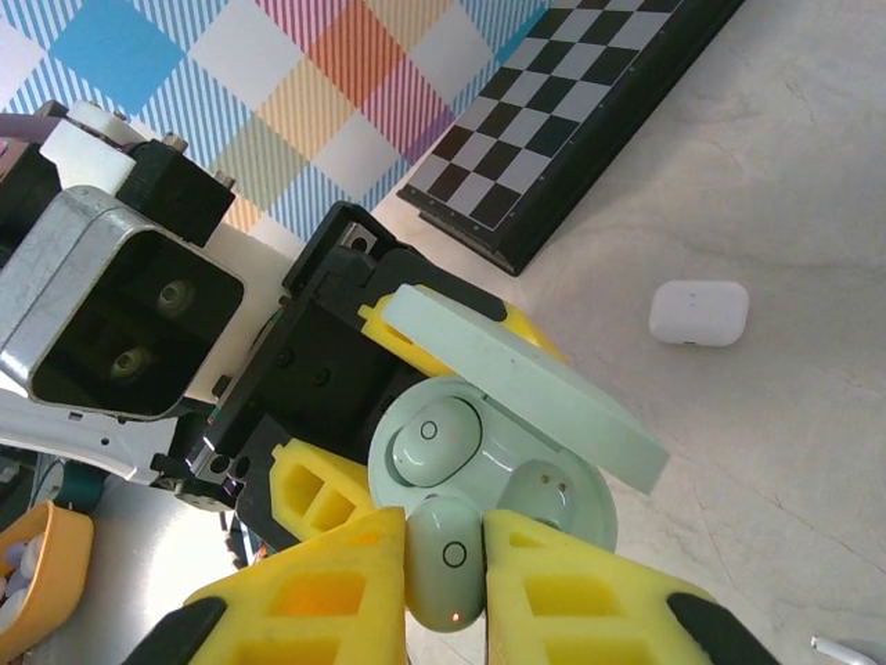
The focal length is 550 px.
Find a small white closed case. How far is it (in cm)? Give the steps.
Pixel: (699, 312)
Endpoints: (696, 344), (701, 280)
Apparent span = √((701 - 696)² + (344 - 280)²) = 64 px
Physical span ≈ 4.3 cm
Distance = focal length · physical span / apparent span = 550 · 4.3 / 64 = 37.0 cm
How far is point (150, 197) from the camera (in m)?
0.117
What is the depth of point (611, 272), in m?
0.430
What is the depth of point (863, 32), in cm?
39.3
